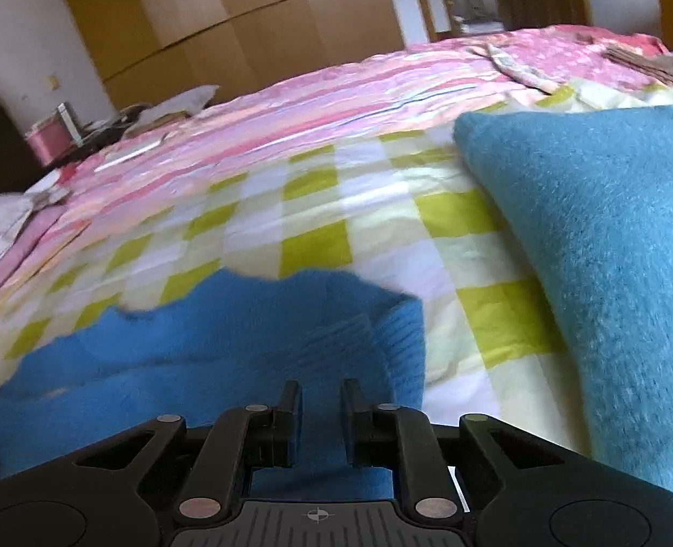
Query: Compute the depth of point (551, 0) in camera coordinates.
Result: Roughly 183 cm from the viewpoint.
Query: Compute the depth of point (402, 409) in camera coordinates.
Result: Roughly 10 cm from the viewpoint.
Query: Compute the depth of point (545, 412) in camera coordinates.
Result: Roughly 15 cm from the viewpoint.
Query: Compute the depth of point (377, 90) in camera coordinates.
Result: Roughly 66 cm from the viewpoint.
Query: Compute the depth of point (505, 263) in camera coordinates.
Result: Roughly 23 cm from the viewpoint.
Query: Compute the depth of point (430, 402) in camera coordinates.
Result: Roughly 18 cm from the viewpoint.
